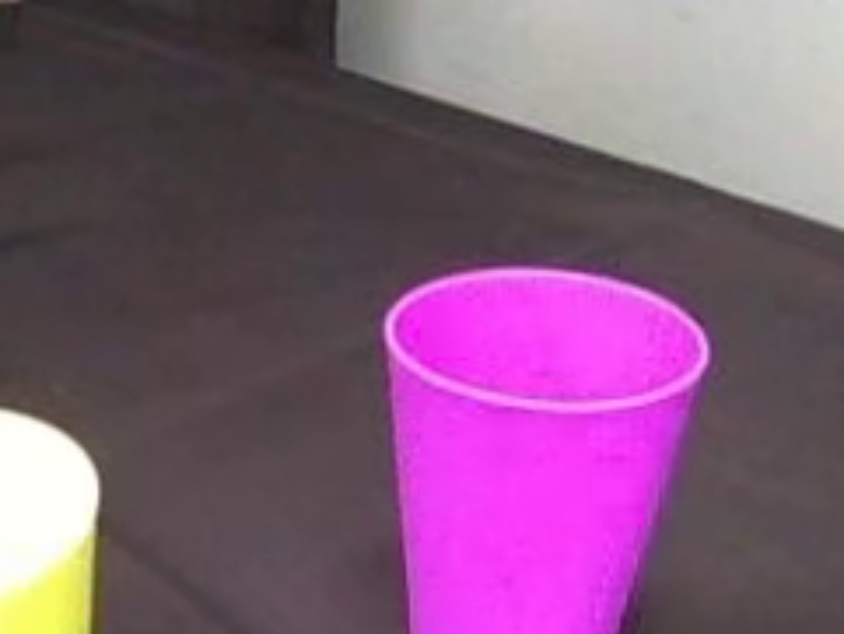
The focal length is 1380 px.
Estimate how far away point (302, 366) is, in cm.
44.0
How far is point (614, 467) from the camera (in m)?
0.26
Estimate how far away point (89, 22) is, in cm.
81.2
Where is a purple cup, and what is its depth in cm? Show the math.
Location: (544, 558)
Endpoints: (395, 444), (652, 526)
Size in the image = √((652 − 395)² + (526 − 444)²) = 270 px
Real size ≈ 5.3 cm
Distance from the camera = focal length × real size / size in the image = 1380 × 5.3 / 270 = 27.1 cm
